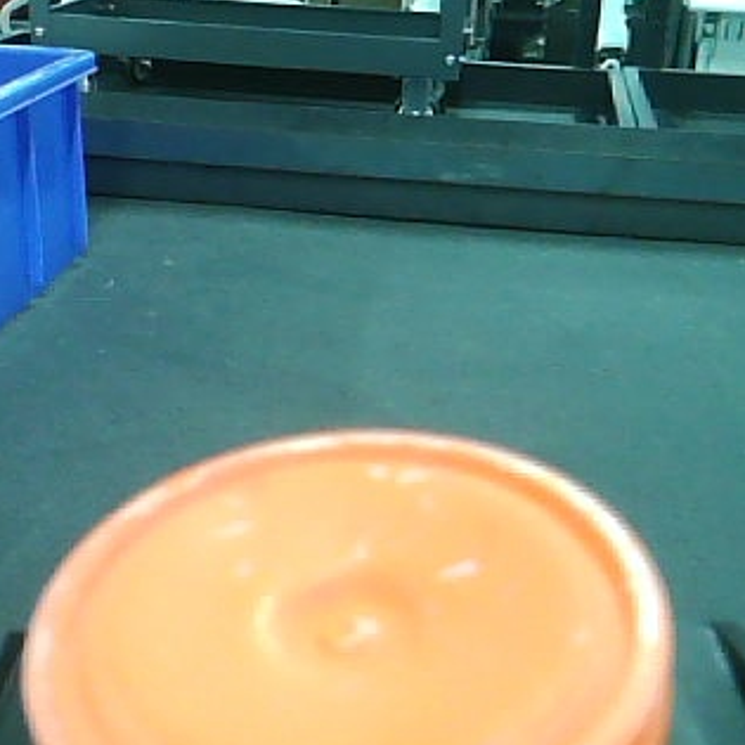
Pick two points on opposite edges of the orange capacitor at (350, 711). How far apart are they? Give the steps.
Actual size ~ 4.5 cm
Edges: (24, 711), (672, 711)
Apparent size = 672 - 24 = 648 px
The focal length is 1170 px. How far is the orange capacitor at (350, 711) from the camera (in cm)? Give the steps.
Distance from the camera = focal length * actual size / apparent size = 1170 * 4.5 / 648 = 8.1 cm
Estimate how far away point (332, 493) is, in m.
0.098
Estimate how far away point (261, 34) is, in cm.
171.5
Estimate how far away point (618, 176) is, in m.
1.074
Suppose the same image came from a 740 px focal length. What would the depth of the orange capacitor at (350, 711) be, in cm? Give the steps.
Distance from the camera = focal length * actual size / apparent size = 740 * 4.5 / 648 = 5.1 cm
